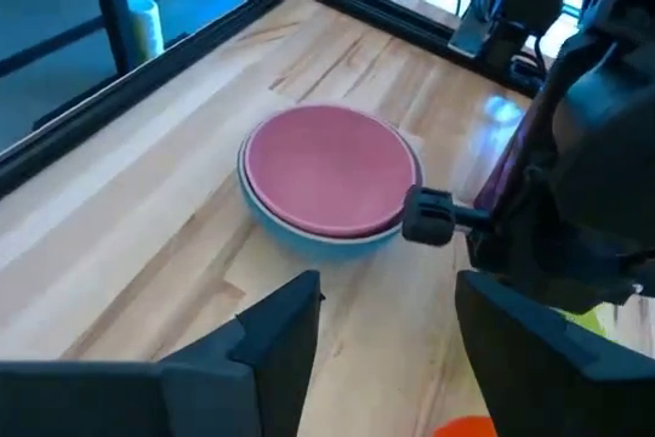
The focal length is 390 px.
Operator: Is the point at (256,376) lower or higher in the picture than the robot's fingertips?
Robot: The point at (256,376) is lower in the picture.
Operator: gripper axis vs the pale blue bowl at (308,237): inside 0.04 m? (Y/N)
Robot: N
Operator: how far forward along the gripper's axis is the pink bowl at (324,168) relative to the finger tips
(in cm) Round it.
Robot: Around 29 cm forward.
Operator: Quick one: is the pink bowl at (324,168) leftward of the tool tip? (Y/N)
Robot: Y
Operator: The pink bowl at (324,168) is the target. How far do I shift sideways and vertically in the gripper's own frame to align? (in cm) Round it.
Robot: Go 4 cm left and 3 cm down.
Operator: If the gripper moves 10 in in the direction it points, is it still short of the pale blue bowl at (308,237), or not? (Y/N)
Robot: N
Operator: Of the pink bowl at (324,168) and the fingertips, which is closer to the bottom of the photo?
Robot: The fingertips are nearer the bottom of the photo than the pink bowl at (324,168).
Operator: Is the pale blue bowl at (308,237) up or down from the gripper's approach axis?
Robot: You'd move down.
